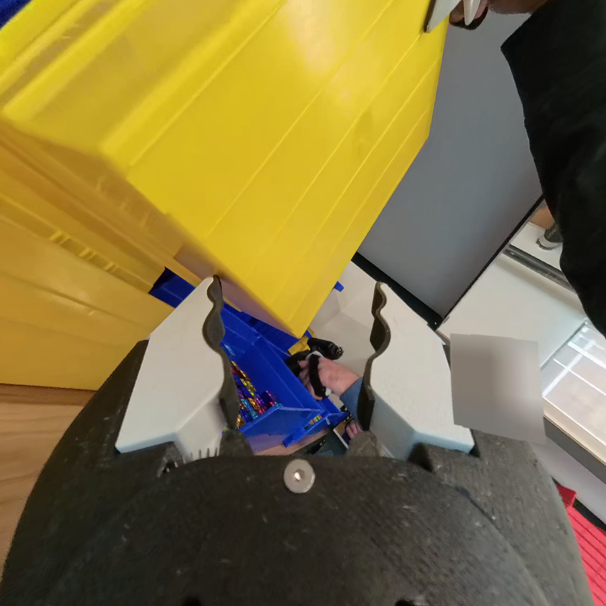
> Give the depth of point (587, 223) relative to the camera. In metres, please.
Measured from the camera, point (587, 223) is 0.263 metres away.
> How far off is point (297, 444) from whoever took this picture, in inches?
From the viewpoint of this photo, point (297, 444) is 21.8 inches away.
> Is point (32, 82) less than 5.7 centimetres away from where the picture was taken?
No
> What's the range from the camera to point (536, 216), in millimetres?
From the lens, point (536, 216) is about 1762 millimetres away.
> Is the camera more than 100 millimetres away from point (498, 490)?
No
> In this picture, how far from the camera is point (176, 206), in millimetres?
Relative to the camera, point (176, 206) sits at a depth of 94 millimetres.
